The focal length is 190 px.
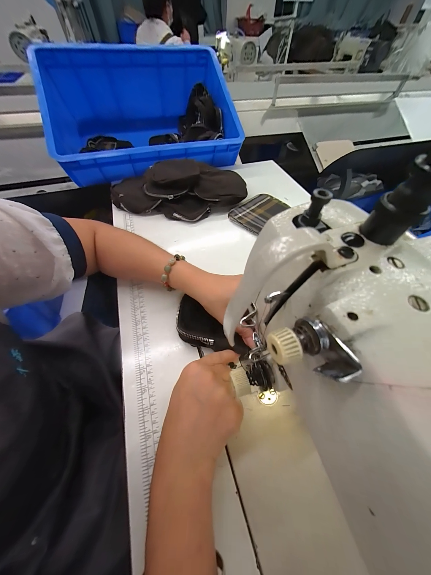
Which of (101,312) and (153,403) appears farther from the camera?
(101,312)

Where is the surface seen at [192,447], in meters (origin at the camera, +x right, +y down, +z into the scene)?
(-0.021, 0.147, 0.171)

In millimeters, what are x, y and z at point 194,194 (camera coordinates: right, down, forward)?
(-53, -233, 470)

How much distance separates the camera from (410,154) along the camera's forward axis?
0.86 meters

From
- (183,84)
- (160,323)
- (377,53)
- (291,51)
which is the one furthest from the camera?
(377,53)

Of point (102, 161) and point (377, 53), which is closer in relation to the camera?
point (102, 161)

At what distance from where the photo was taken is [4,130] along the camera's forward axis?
0.66 meters

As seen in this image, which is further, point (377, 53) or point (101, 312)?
point (377, 53)

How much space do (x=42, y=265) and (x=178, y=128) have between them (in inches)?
30.94

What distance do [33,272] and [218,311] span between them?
0.25 meters

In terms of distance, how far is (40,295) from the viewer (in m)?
0.28

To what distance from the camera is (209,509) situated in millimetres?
153

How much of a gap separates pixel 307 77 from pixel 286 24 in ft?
3.44

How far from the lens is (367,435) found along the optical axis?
2.96 inches

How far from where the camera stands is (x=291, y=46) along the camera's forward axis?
1.40m

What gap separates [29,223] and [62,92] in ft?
2.16

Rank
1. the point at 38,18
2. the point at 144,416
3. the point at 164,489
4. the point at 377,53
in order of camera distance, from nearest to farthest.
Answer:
the point at 164,489, the point at 144,416, the point at 38,18, the point at 377,53

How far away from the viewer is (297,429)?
0.761 ft

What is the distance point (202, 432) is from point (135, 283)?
0.869ft

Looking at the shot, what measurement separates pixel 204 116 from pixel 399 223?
2.596 ft

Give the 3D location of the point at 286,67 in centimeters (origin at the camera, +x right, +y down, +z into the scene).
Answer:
(42.3, -130.9, 111.2)

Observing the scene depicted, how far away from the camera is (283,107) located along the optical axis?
90.6 centimetres

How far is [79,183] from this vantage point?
52.5cm
